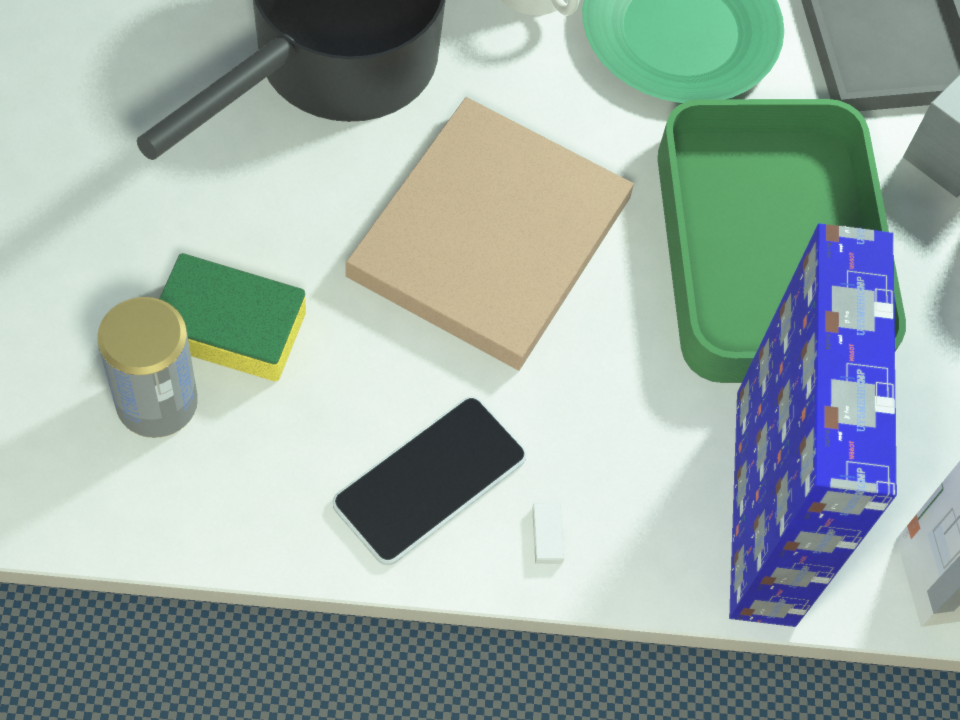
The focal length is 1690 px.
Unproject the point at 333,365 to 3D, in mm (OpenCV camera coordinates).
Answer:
(-122, 5, 1402)

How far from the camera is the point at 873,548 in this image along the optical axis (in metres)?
1.363

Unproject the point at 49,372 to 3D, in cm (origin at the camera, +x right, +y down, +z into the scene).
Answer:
(-35.1, 1.0, 138.1)

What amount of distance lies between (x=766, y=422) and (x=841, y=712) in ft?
2.642

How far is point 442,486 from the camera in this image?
135.1cm

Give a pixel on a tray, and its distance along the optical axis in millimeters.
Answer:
[756, 213], 1498 millimeters

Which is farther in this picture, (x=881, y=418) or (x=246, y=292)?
(x=246, y=292)

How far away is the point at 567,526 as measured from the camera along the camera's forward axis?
1.353m

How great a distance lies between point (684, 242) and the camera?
4.683 feet

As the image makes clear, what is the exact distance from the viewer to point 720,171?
1515mm

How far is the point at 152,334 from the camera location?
1267 mm

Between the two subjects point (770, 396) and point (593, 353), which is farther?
point (593, 353)

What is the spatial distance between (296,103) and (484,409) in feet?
1.121

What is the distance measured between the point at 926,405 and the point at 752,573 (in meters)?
0.272

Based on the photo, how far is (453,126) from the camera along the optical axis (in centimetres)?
148.8

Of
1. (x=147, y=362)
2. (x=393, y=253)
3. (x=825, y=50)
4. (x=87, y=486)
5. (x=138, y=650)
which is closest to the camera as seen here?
(x=147, y=362)

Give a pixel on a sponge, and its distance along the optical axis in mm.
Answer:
[235, 315], 1374 mm

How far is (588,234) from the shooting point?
1448 mm

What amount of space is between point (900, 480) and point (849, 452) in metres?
0.317
